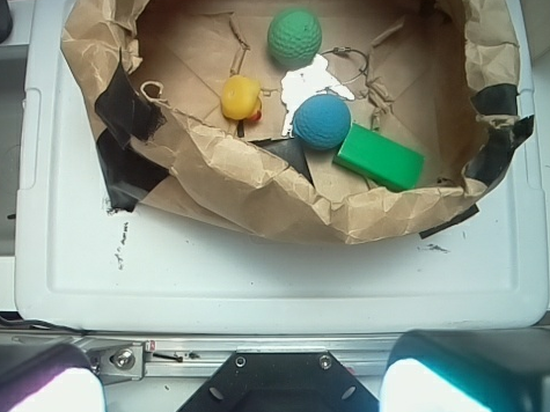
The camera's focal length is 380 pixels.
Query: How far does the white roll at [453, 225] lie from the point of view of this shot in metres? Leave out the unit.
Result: no white roll in this image
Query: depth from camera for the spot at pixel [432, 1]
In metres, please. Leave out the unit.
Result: 0.295
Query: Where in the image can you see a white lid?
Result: [259, 273]
